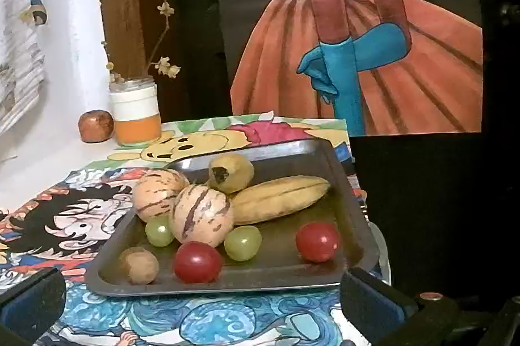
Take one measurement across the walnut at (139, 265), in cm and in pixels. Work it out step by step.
True size: about 2.4 cm
Edges: (125, 273), (155, 257)
Apparent size = sqrt((155 - 125)^2 + (273 - 257)^2) = 34 px
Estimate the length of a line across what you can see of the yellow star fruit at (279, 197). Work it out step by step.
True size: about 3.2 cm
Edges: (274, 179), (285, 215)
Apparent size = sqrt((285 - 274)^2 + (215 - 179)^2) = 38 px
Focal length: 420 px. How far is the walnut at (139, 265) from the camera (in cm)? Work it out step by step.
Distance from the camera = focal length * true size / apparent size = 420 * 2.4 / 34 = 29.6 cm
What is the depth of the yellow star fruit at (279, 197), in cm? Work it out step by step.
Distance from the camera = focal length * true size / apparent size = 420 * 3.2 / 38 = 35.4 cm
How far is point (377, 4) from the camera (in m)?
0.816
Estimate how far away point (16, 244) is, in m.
0.377
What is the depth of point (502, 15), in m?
0.735
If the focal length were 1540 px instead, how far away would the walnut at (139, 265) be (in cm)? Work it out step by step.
Distance from the camera = focal length * true size / apparent size = 1540 * 2.4 / 34 = 108.7 cm
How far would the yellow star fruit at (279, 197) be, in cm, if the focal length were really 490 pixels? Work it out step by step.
Distance from the camera = focal length * true size / apparent size = 490 * 3.2 / 38 = 41.3 cm
